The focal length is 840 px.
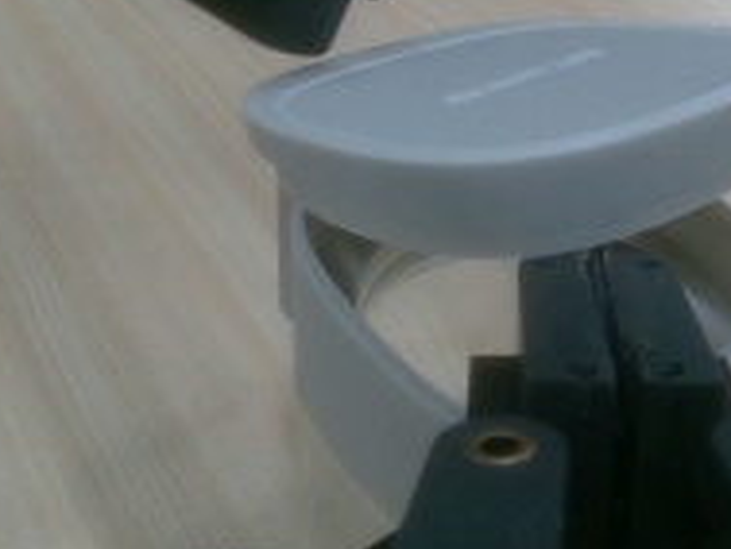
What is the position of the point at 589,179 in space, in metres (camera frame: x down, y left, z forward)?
(-0.011, -0.026, 0.093)

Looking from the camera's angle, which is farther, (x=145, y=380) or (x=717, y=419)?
(x=145, y=380)

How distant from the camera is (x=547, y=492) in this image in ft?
0.21

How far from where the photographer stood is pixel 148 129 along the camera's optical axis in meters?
0.32

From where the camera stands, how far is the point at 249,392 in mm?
240

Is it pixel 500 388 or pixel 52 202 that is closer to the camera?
pixel 500 388

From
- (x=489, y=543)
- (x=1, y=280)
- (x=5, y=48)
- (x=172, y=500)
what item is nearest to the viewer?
(x=489, y=543)

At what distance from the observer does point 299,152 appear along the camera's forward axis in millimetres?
113

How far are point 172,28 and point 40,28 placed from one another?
51 mm

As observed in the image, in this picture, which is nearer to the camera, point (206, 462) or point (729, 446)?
point (729, 446)

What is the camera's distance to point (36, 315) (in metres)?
0.26

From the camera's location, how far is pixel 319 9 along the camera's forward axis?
0.15 meters

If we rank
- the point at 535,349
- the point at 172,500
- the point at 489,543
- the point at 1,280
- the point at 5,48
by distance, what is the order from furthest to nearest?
1. the point at 5,48
2. the point at 1,280
3. the point at 172,500
4. the point at 535,349
5. the point at 489,543

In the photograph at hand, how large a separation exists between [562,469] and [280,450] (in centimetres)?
16.7

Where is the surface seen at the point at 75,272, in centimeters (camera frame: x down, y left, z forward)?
(-0.1, 8.5, 27.2)

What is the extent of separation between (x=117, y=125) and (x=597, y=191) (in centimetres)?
26.1

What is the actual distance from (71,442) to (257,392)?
4.7 cm

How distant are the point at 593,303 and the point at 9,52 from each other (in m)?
0.32

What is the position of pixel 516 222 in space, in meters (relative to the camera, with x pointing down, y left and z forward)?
(-0.006, -0.018, 0.095)

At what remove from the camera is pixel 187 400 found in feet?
0.78

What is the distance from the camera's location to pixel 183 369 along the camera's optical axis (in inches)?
9.68

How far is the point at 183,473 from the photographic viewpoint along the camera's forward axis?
0.22 meters

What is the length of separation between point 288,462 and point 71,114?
0.17 m
